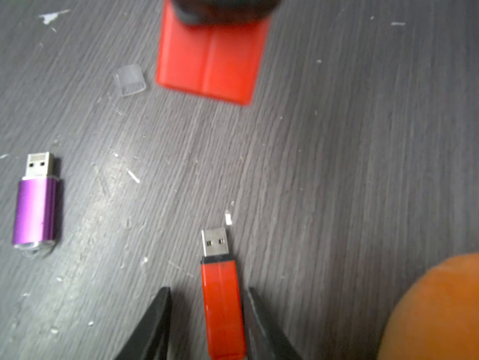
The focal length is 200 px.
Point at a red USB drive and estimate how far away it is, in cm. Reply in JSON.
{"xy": [222, 305], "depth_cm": 8.9}
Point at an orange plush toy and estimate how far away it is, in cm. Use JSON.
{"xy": [450, 316], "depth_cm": 6.2}
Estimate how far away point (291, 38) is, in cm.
13.9
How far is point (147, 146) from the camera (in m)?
0.118
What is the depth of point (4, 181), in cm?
11.3
